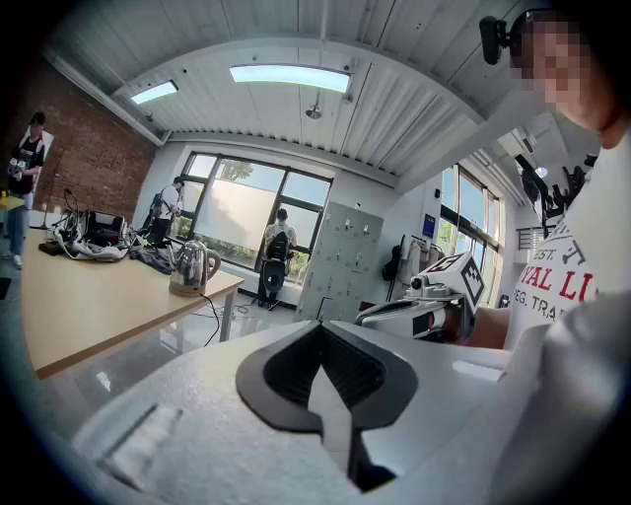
What depth does the camera see point <294, 111> at? Round it. -> 5 feet
How far does the camera sit from point <278, 148>? Round it. -> 8 feet
depth of point <270, 200>
Round it. -> 9 feet
In three-dimensional space, how far apart are point <294, 111> and point <299, 256>? Round it. -> 8 feet
